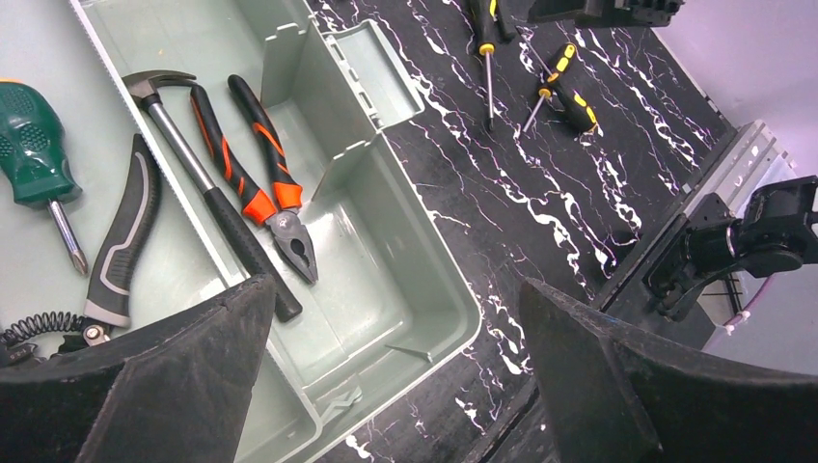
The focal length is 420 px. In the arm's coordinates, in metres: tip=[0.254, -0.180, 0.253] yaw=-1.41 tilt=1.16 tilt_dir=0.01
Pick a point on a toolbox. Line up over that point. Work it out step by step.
Toolbox: pixel (387, 322)
Where the gripper would land: (306, 320)
Error right in the picture ≈ 0.073 m
Error up in the picture ≈ 0.000 m
Picture right, in the arm's axes = (cos(yaw), sin(yaw)) = (cos(-1.41), sin(-1.41)) = (0.160, -0.987)
Picture up, in the arm's axes = (-sin(yaw), cos(yaw)) = (0.987, 0.160)
Move = error right · picture right + error up · picture up = 0.073 · (0.160, -0.987) + 0.000 · (0.987, 0.160) = (0.012, -0.072) m
Goal = tip + move = (0.254, -0.180) + (0.012, -0.072) = (0.266, -0.252) m
Distance to move = √(0.012² + (-0.072)²) = 0.073 m
Lined up to begin with (within 0.02 m)? 0.073 ≥ 0.02, so no
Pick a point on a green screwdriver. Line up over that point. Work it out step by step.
Green screwdriver: pixel (32, 154)
Where the gripper would land: (306, 320)
Error right in the picture ≈ -0.153 m
Error up in the picture ≈ 0.066 m
Picture right, in the arm's axes = (cos(yaw), sin(yaw)) = (cos(-1.41), sin(-1.41)) = (0.160, -0.987)
Picture up, in the arm's axes = (-sin(yaw), cos(yaw)) = (0.987, 0.160)
Move = error right · picture right + error up · picture up = -0.153 · (0.160, -0.987) + 0.066 · (0.987, 0.160) = (0.041, 0.162) m
Goal = tip + move = (0.254, -0.180) + (0.041, 0.162) = (0.295, -0.018) m
Distance to move = √(0.041² + 0.162²) = 0.167 m
Lined up to begin with (within 0.02 m)? 0.167 ≥ 0.02, so no
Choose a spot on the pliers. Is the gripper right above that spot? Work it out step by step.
Pliers: pixel (268, 212)
Where the gripper would land: (306, 320)
Error right in the picture ≈ -0.040 m
Error up in the picture ≈ 0.088 m
Picture right, in the arm's axes = (cos(yaw), sin(yaw)) = (cos(-1.41), sin(-1.41)) = (0.160, -0.987)
Picture up, in the arm's axes = (-sin(yaw), cos(yaw)) = (0.987, 0.160)
Move = error right · picture right + error up · picture up = -0.040 · (0.160, -0.987) + 0.088 · (0.987, 0.160) = (0.080, 0.054) m
Goal = tip + move = (0.254, -0.180) + (0.080, 0.054) = (0.334, -0.126) m
Distance to move = √(0.080² + 0.054²) = 0.097 m
Lined up (within 0.02 m)? 0.097 ≥ 0.02, so no
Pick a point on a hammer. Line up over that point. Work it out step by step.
Hammer: pixel (146, 81)
Where the gripper would land: (306, 320)
Error right in the picture ≈ -0.148 m
Error up in the picture ≈ 0.192 m
Picture right, in the arm's axes = (cos(yaw), sin(yaw)) = (cos(-1.41), sin(-1.41)) = (0.160, -0.987)
Picture up, in the arm's axes = (-sin(yaw), cos(yaw)) = (0.987, 0.160)
Move = error right · picture right + error up · picture up = -0.148 · (0.160, -0.987) + 0.192 · (0.987, 0.160) = (0.166, 0.177) m
Goal = tip + move = (0.254, -0.180) + (0.166, 0.177) = (0.420, -0.003) m
Distance to move = √(0.166² + 0.177²) = 0.243 m
Lined up to begin with (within 0.02 m)? 0.243 ≥ 0.02, so no
